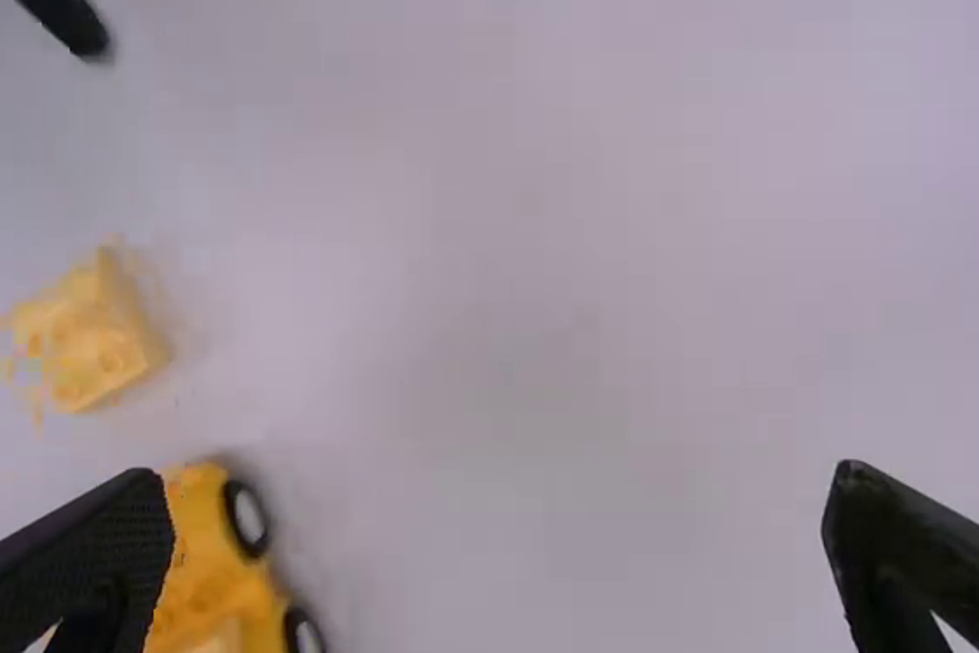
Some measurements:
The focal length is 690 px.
### What is the projected distance from the fingertips to the yellow car along the approach direction?
(A) 68 mm
(B) 39 mm
(C) 22 mm
(D) 13 mm
A

### Do I correct left or right to get aligned with the yellow car?
(A) right
(B) left
B

### To point directly at the yellow car, which way does the arm need to shift in the wrist camera view, upward or downward?
(A) down
(B) up
A

